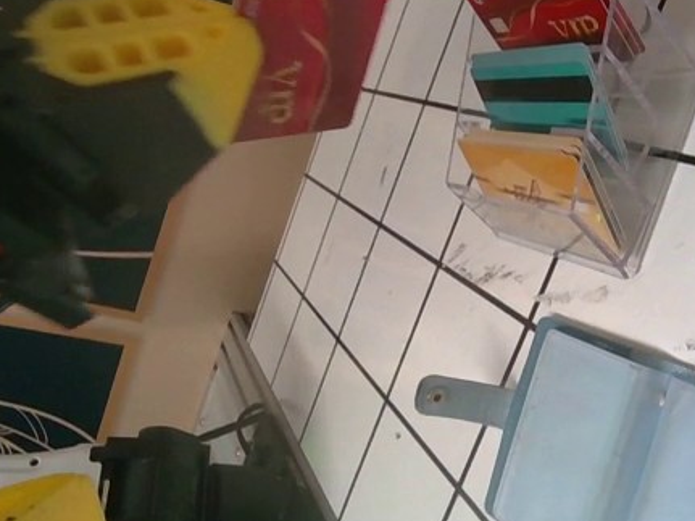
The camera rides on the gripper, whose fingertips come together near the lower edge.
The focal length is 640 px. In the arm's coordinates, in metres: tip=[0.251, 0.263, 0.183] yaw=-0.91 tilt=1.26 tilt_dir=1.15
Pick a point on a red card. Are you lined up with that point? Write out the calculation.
Red card: at (323, 23)
Spot straight below the gripper: right of the picture
Gap right in the picture ~ -0.048 m
Gap up in the picture ~ 0.158 m
Picture right, in the arm's axes = (cos(yaw), sin(yaw)) = (cos(-0.91), sin(-0.91)) = (0.614, -0.790)
Picture up, in the arm's axes = (-sin(yaw), cos(yaw)) = (0.790, 0.614)
Move = gap right * picture right + gap up * picture up = -0.048 * (0.614, -0.790) + 0.158 * (0.790, 0.614) = (0.095, 0.135) m
Target = tip + move = (0.251, 0.263) + (0.095, 0.135) = (0.346, 0.398) m
Length of the move = sqrt(0.095**2 + 0.135**2) = 0.165 m
Lined up (within 0.02 m)? 0.165 >= 0.02, so no
